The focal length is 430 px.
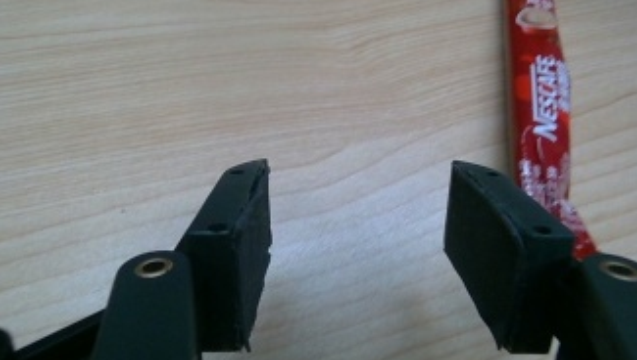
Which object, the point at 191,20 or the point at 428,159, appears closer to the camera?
the point at 428,159

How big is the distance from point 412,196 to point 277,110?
0.06 m

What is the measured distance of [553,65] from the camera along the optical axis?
0.15 metres

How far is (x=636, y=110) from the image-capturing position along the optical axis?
16.1 centimetres

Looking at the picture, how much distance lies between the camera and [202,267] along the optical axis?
0.07 meters

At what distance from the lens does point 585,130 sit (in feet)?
0.51

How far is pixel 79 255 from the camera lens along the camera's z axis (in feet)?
0.41

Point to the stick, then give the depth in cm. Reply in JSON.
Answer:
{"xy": [545, 112], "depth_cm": 13.8}

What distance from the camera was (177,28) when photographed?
17.7cm

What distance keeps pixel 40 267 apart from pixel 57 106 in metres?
0.06

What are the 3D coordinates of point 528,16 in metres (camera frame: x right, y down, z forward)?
(0.084, -0.066, 0.168)

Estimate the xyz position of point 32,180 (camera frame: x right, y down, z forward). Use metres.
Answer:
(-0.092, 0.000, 0.136)

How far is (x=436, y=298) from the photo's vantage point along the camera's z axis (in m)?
0.12

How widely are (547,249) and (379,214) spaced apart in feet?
0.22

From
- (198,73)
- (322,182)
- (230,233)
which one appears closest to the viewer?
(230,233)

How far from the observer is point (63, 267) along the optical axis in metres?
0.12

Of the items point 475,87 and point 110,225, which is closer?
point 110,225

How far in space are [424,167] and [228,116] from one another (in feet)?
0.23
